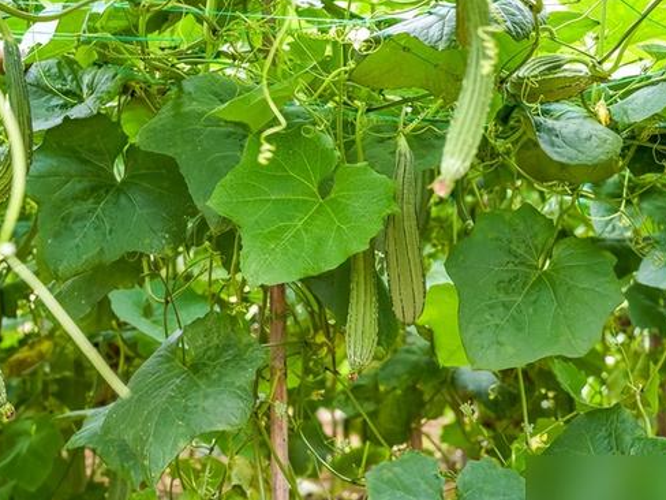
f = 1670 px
Determine the length of the green leaf @ (178, 399). Use feet. Digits only. Answer: 0.9
From the camera, how far is the green leaf @ (178, 399) (feet)? Digits only. Answer: 7.7
Which would be longer on a tape measure, the long green gourd @ (404, 241) or the vine stem @ (66, 323)? Answer: long green gourd
0.4 feet: is the long green gourd @ (404, 241) wider than that? Answer: no
